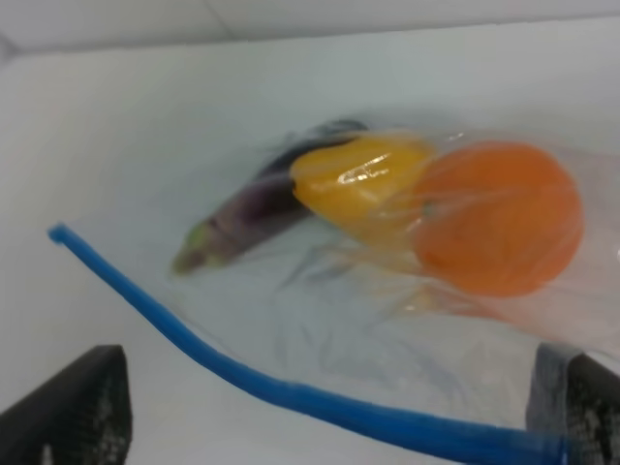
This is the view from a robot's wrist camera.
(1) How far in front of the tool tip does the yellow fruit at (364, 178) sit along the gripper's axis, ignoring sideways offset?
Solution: Approx. 220 millimeters.
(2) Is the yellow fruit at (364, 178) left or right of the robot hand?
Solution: Right.
